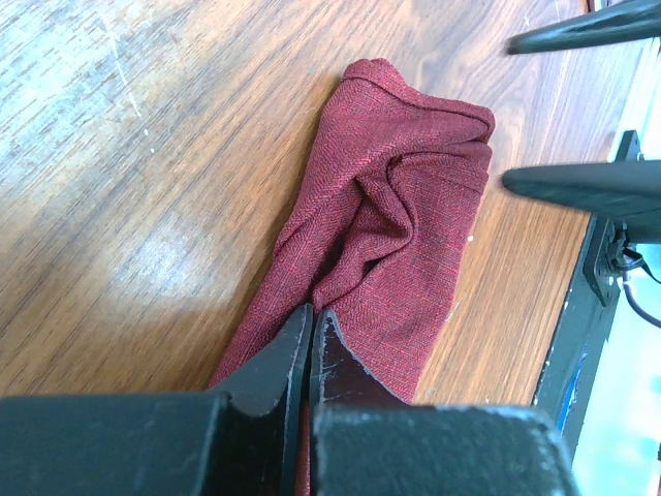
- distance from camera to point (95, 177): 108 millimeters
- depth of point (46, 202): 101 millimeters
- Distance (point (46, 202), point (153, 301)): 38 millimeters
- range to point (79, 26): 104 millimeters
- spatial distance point (276, 340) to point (79, 26): 97 millimeters
- less depth (point (460, 339) vs point (276, 340)): Point (276, 340)
- distance from camera to point (128, 73): 112 millimeters
